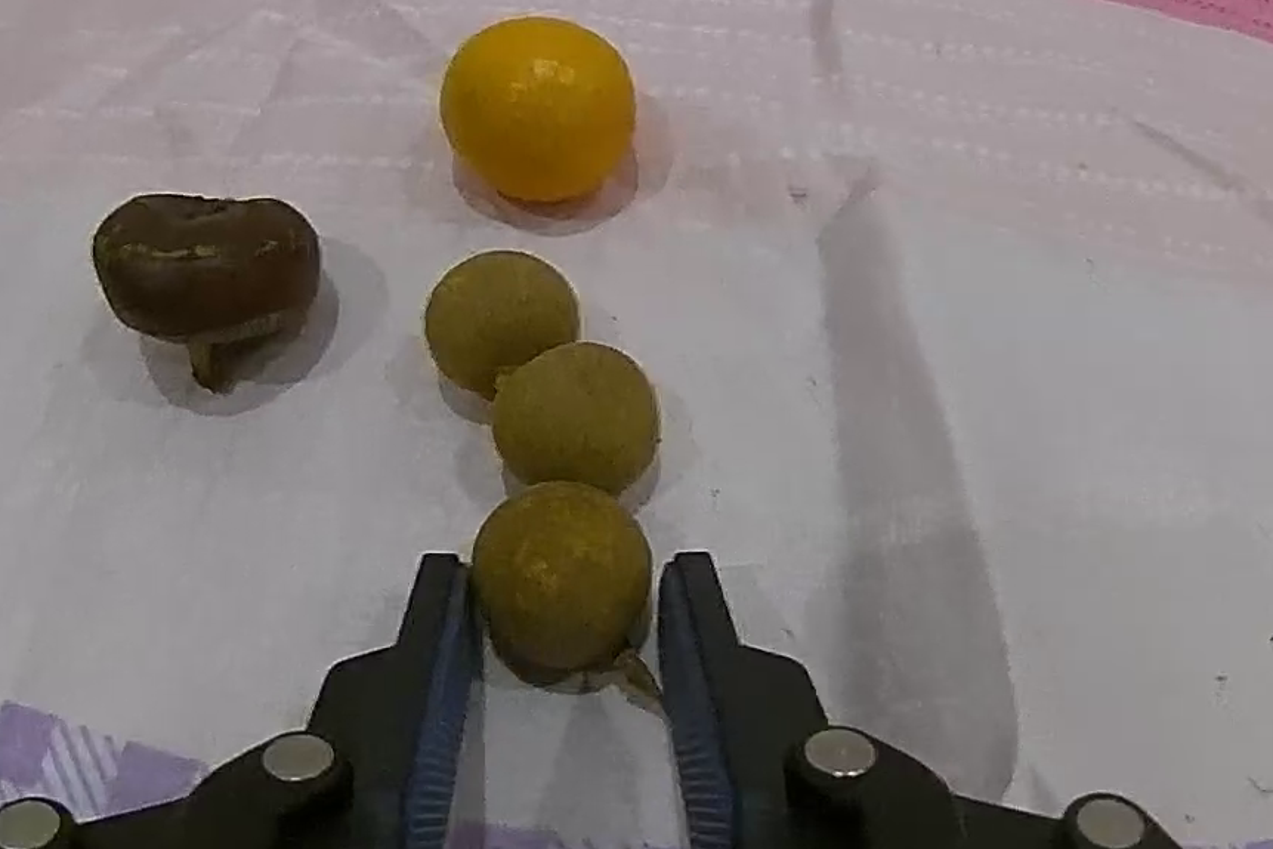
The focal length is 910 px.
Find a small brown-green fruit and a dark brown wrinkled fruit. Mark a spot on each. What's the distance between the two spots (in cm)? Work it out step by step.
Small brown-green fruit: at (564, 558), depth ≈ 11.0 cm
Dark brown wrinkled fruit: at (194, 271), depth ≈ 13.9 cm
Difference in the image plane ≈ 7.1 cm
Depth difference = 13.9 - 11.0 = 2.9 cm
Distance = √(difference in the image plane² + depth difference²) = √(7.1² + 2.9²) = 7.7 cm
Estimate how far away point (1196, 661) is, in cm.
11.4
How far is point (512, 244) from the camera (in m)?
0.176
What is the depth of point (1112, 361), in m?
0.150
